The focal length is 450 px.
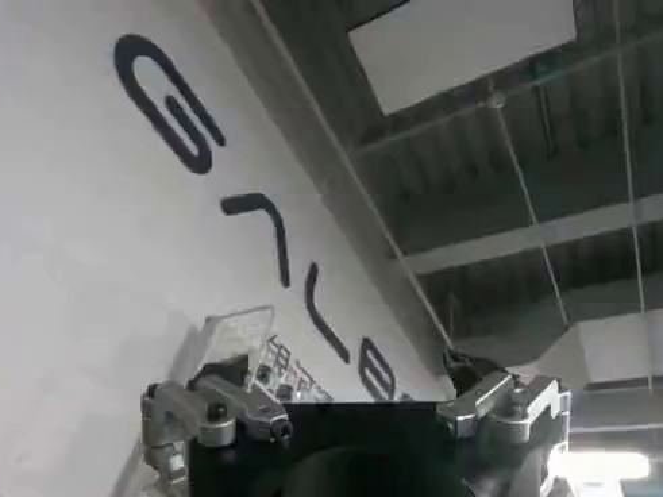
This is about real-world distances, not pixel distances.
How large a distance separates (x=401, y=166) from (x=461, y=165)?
1.080 feet

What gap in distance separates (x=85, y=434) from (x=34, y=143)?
2.458 feet

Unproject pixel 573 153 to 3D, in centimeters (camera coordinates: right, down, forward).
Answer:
(128.5, -50.4, 237.9)

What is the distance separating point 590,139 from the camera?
2300 mm

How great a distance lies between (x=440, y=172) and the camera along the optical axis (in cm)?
256.5

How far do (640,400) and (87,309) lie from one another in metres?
3.417

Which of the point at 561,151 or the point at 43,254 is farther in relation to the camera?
the point at 561,151

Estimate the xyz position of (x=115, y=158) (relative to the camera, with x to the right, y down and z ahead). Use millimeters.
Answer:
(-649, -269, 1339)

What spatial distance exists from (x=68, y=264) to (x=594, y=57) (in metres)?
2.274

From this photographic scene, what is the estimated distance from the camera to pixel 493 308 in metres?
3.135

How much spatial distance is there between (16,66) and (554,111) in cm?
222.4

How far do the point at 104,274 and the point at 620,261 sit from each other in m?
2.823

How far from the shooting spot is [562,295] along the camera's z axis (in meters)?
2.955

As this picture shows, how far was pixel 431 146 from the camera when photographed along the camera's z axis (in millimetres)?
2462

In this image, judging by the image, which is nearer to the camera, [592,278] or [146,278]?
[146,278]

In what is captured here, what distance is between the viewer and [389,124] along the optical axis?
242.8cm

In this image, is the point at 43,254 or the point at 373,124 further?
the point at 373,124

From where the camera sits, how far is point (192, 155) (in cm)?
159.6

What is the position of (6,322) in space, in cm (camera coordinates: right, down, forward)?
(-74.1, 16.8, 100.2)

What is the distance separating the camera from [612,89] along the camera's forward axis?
213.1 cm

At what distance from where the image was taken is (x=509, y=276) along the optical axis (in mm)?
2934
